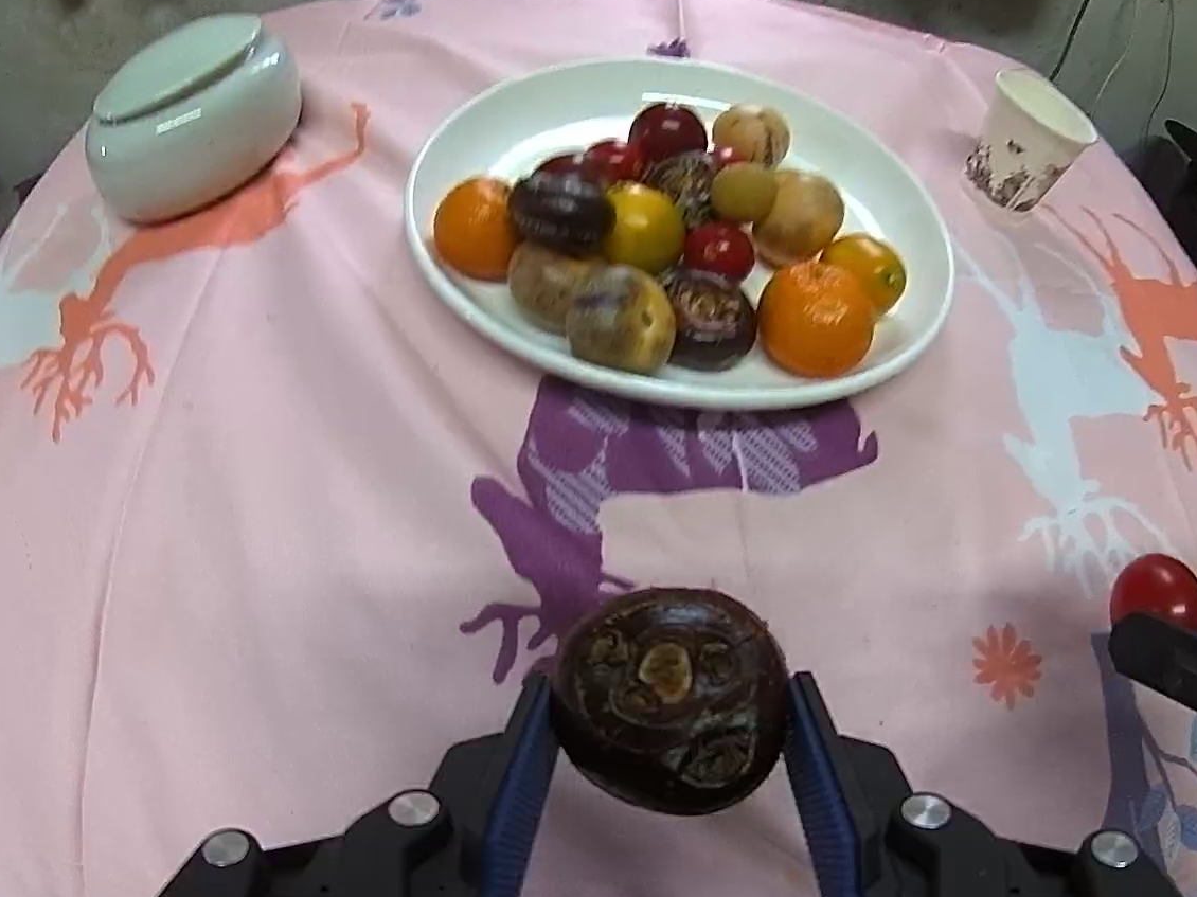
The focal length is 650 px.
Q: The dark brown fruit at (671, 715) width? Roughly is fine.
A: Approximately 40 millimeters
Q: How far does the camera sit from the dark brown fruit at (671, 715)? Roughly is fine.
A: Approximately 105 millimeters
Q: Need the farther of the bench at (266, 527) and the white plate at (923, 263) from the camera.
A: The white plate
